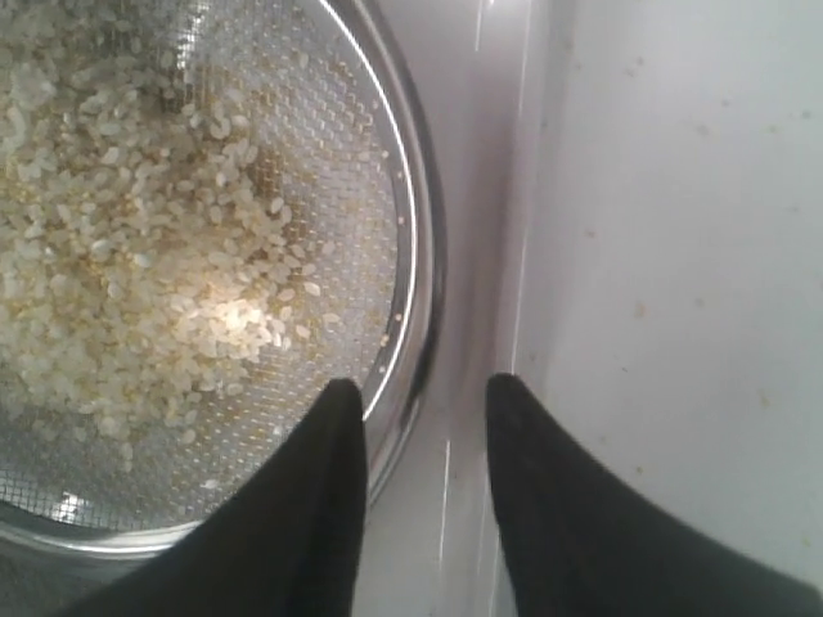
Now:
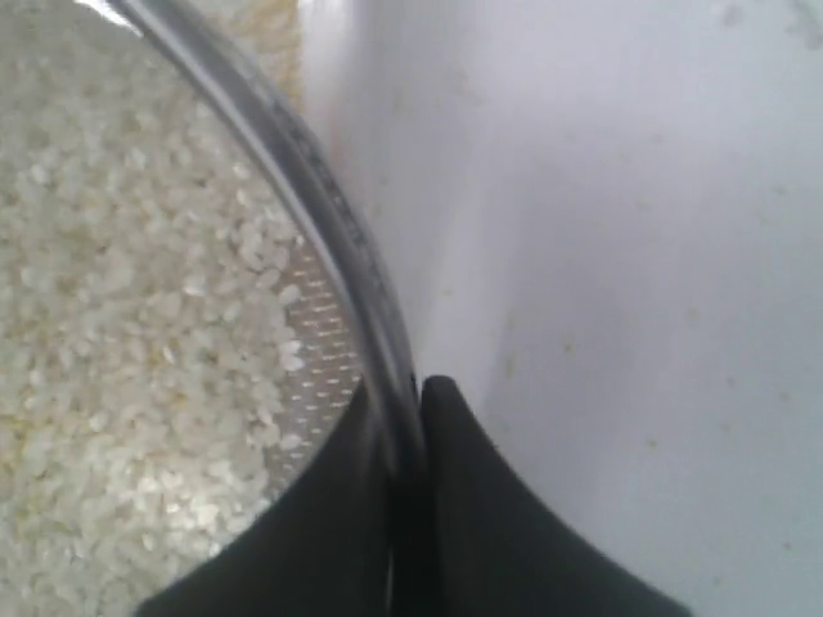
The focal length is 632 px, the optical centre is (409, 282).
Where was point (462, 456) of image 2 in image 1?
on the gripper
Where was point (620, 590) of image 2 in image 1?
on the gripper
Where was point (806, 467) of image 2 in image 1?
out of view
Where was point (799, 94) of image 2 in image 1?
out of view
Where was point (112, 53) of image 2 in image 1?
out of view
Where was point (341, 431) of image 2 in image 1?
on the gripper
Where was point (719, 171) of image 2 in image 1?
out of view
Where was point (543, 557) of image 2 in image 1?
on the gripper
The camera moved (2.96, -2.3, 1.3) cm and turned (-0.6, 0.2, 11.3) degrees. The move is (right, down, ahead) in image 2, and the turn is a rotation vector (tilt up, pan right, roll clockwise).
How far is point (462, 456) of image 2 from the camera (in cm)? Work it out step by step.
Same point in image 1: it moves with the camera, so can't triangulate
Estimated depth ≈ 9.4 cm
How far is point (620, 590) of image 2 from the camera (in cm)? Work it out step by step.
Same point in image 1: it moves with the camera, so can't triangulate
Estimated depth ≈ 6.4 cm
